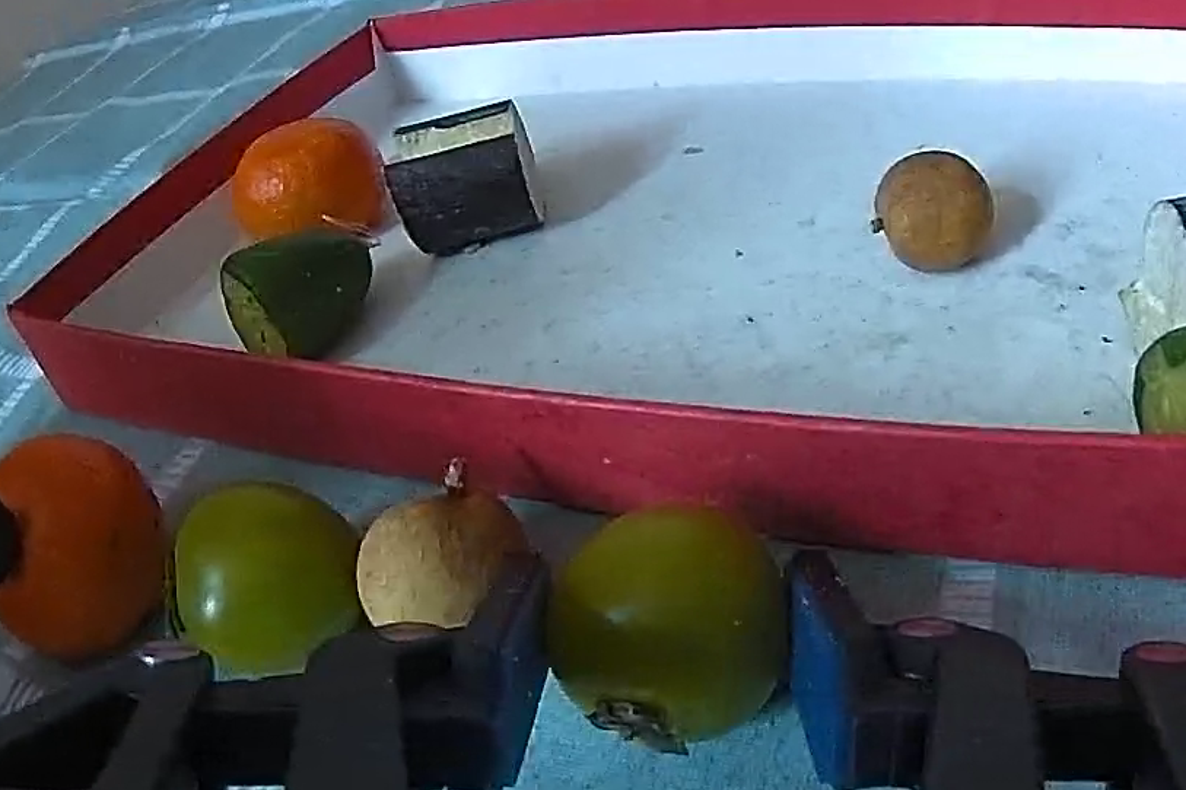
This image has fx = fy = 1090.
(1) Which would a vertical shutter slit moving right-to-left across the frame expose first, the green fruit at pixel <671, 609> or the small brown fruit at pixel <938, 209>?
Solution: the small brown fruit
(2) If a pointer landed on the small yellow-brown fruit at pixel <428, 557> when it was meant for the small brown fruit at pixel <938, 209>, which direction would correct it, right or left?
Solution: right
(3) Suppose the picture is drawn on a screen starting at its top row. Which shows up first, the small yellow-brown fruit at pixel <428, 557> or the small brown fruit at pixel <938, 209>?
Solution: the small brown fruit
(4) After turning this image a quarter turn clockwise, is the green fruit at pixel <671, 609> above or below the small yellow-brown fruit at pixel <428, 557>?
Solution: below
